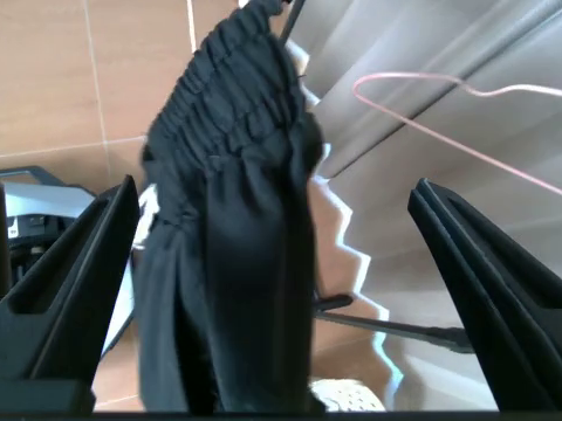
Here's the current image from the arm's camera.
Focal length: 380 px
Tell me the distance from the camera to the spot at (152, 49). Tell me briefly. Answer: 136 cm from the camera.
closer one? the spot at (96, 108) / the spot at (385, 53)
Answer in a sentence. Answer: That would be the spot at (385, 53).
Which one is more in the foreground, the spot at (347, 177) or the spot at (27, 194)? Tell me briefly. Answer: the spot at (27, 194)
